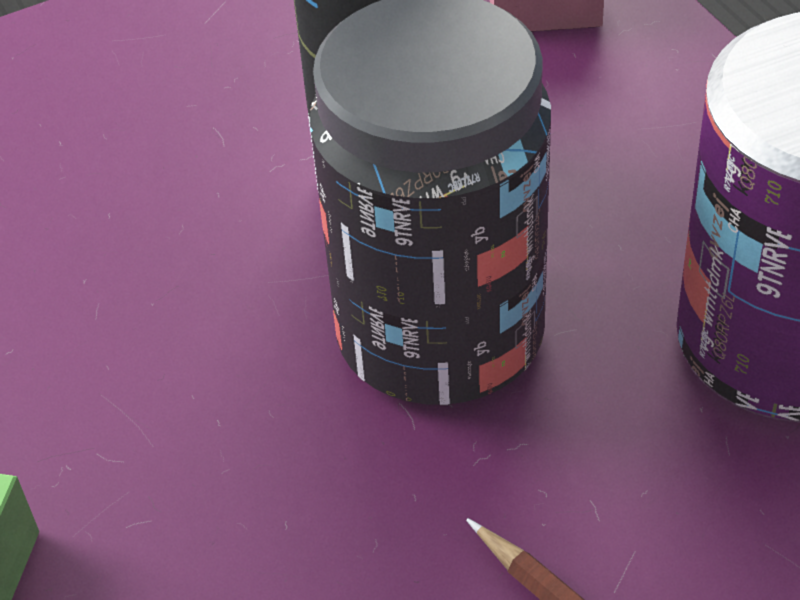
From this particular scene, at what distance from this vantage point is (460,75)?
1.406ft

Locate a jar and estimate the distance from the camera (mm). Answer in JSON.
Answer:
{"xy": [434, 195], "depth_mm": 426}

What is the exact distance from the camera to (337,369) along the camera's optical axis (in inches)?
20.27

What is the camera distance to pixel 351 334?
491mm

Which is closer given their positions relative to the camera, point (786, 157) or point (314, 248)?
point (786, 157)

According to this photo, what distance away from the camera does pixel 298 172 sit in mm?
578

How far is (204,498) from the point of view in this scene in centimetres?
48.3

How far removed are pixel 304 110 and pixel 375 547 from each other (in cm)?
20.0

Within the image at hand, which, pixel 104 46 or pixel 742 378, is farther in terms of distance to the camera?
pixel 104 46

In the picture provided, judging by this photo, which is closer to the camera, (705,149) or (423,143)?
(423,143)

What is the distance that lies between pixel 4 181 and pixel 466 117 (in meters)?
0.234

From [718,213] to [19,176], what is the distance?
0.894 feet

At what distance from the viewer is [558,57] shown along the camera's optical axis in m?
0.614

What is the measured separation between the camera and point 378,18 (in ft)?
1.466

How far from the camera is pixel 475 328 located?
0.470 m

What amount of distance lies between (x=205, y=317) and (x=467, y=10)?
150mm

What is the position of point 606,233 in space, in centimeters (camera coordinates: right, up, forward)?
(7.3, 2.3, 55.0)

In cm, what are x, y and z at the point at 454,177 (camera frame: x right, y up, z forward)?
(1.5, 3.3, 42.6)
